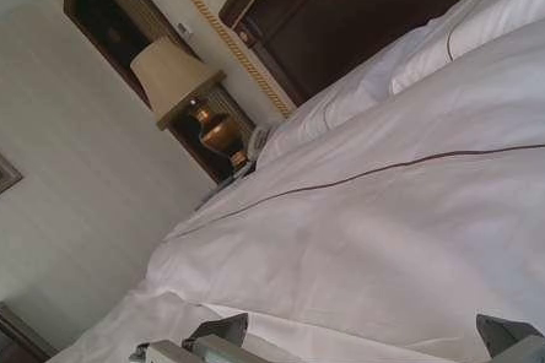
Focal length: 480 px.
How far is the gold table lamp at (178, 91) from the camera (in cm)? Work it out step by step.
Real size: about 60.4 cm
Endpoints: (131, 62), (240, 131)
Size in pixels = sqrt((240 - 131)^2 + (131 - 62)^2) = 129 px
Distance = focal length * real size / size in pixels = 480 * 60.4 / 129 = 224.7 cm
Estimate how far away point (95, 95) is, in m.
3.345
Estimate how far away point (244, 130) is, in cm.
256.0
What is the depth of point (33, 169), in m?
3.115
